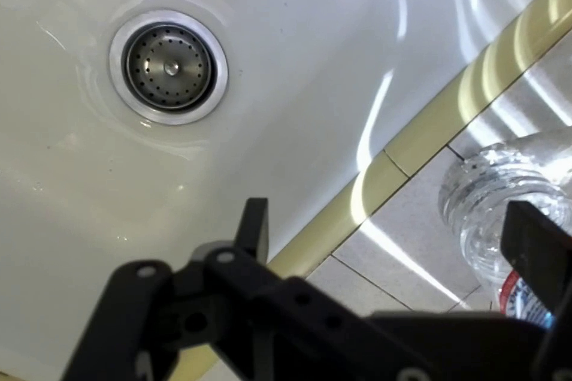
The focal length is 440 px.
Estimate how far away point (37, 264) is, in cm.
43.0
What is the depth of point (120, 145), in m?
0.454
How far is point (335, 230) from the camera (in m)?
0.305
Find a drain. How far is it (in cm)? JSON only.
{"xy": [169, 71], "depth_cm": 43.5}
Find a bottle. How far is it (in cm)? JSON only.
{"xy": [496, 178], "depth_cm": 25.2}
